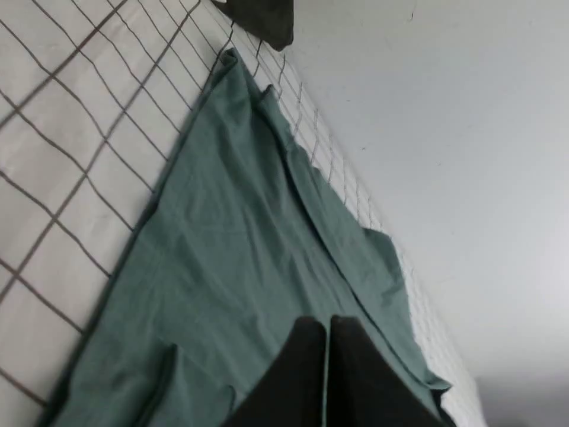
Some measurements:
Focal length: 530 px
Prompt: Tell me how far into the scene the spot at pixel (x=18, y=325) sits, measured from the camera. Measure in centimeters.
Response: 23.5 cm or so.

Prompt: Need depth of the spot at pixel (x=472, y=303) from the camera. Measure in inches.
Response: 40.4 in, roughly.

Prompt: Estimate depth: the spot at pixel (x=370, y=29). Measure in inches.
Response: Close to 28.6 in.

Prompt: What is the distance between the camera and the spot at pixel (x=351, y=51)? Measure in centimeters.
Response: Depth: 74.7 cm.

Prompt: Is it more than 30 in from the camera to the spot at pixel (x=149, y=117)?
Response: no

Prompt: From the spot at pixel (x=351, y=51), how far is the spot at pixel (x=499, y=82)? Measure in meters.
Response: Just about 0.216 m.

